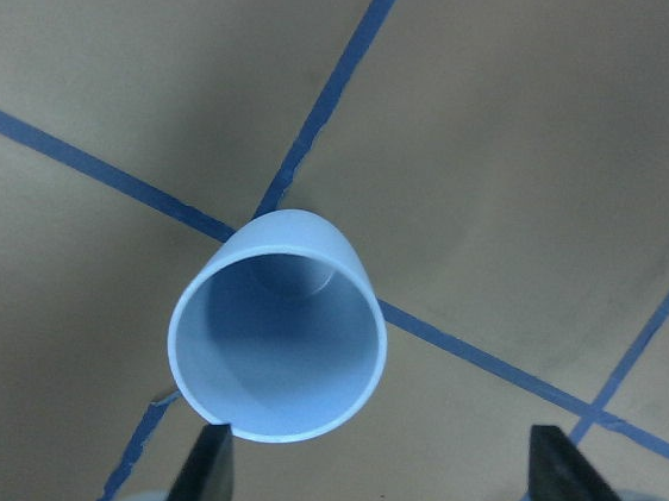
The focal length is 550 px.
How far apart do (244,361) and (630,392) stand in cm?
27.0

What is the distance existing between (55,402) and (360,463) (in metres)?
0.186

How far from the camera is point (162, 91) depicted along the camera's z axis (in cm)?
27.9

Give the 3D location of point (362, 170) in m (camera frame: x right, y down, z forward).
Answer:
(0.015, -0.044, 0.303)

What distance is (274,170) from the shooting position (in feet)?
0.974

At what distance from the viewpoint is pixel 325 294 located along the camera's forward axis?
305 mm

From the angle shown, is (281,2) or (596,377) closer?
(281,2)

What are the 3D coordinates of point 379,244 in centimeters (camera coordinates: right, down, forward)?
(2.6, -0.3, 31.6)

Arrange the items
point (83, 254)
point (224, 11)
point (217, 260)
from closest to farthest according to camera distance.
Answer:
point (217, 260)
point (224, 11)
point (83, 254)

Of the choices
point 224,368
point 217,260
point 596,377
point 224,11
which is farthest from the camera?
point 596,377

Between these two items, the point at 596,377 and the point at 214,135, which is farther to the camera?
the point at 596,377

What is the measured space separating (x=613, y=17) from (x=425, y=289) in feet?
0.598

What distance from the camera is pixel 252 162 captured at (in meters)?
0.294

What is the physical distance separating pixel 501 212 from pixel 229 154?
0.158 m

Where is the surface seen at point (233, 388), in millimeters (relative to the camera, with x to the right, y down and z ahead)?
(-40, 54, 218)

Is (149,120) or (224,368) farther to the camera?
(149,120)

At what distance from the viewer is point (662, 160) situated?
1.062ft

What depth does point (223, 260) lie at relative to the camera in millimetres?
195

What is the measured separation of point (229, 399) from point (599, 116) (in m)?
0.254

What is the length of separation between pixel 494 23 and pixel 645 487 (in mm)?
333

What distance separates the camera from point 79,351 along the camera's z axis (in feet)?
1.017

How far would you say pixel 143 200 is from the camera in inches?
11.50

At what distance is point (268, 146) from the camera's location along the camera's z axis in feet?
0.962
